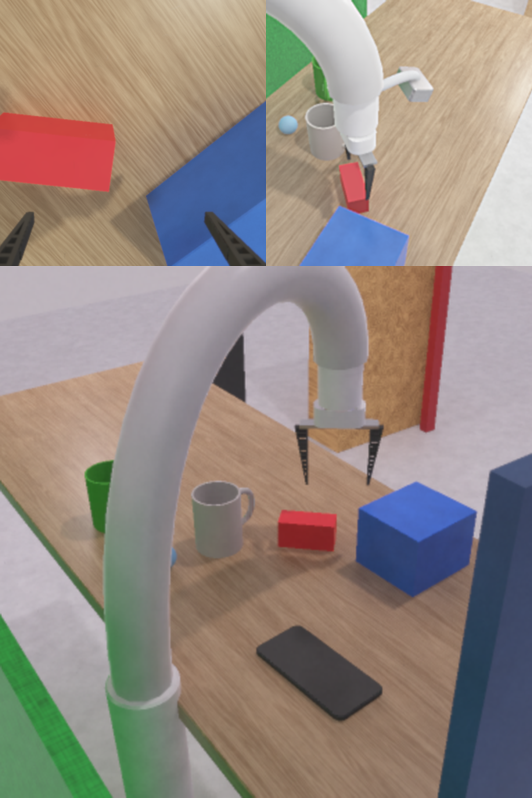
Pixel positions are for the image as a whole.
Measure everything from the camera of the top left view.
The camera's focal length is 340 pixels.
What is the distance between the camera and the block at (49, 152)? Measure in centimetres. About 22.5 centimetres.
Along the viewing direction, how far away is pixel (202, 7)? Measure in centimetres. About 25.4 centimetres.
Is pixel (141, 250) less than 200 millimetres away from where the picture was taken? No.
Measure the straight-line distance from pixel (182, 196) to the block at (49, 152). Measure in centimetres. About 10.1 centimetres.
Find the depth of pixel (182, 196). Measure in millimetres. About 250 millimetres.
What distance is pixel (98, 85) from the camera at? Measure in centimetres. About 26.1 centimetres.
